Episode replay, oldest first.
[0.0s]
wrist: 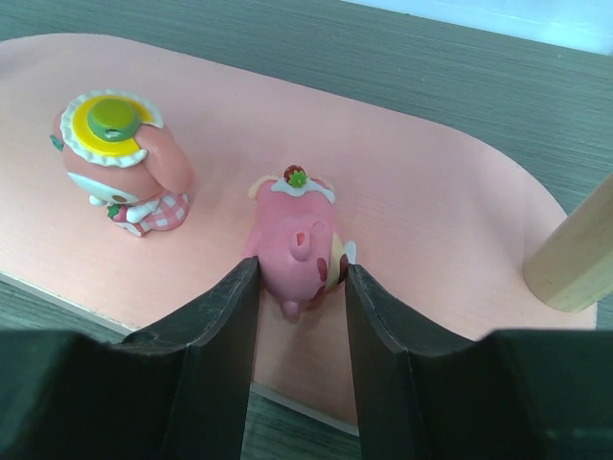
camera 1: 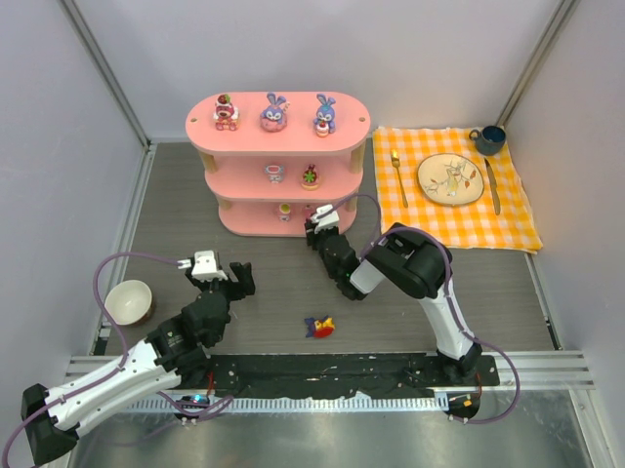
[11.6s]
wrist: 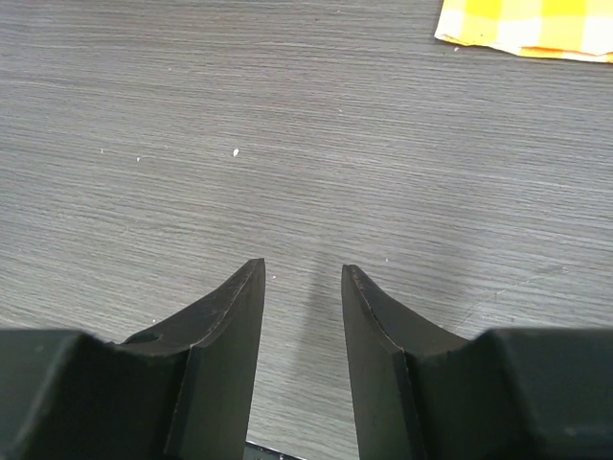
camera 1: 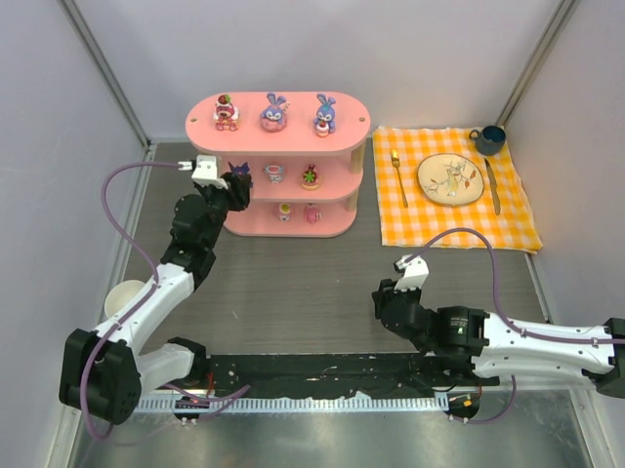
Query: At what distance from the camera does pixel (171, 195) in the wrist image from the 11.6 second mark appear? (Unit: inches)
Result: 11.0 inches
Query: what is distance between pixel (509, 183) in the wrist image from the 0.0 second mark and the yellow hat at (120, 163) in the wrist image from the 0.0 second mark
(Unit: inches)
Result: 7.4 inches
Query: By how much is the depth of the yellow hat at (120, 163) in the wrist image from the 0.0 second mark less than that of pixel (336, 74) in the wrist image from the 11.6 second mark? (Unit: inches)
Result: 5.8 inches
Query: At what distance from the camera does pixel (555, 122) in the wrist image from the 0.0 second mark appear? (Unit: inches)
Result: 11.2 inches
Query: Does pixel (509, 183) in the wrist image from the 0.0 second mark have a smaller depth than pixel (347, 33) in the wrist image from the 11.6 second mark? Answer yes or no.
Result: yes
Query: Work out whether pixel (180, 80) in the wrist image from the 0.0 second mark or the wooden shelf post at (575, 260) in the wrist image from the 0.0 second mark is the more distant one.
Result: pixel (180, 80) in the wrist image from the 0.0 second mark
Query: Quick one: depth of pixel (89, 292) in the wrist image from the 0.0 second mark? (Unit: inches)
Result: 5.9 inches
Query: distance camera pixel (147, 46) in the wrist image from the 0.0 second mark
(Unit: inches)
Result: 10.3 inches
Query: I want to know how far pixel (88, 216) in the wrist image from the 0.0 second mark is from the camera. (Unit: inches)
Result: 6.8 inches
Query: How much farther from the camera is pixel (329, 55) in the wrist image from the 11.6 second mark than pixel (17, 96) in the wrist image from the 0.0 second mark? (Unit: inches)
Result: 2.2 inches
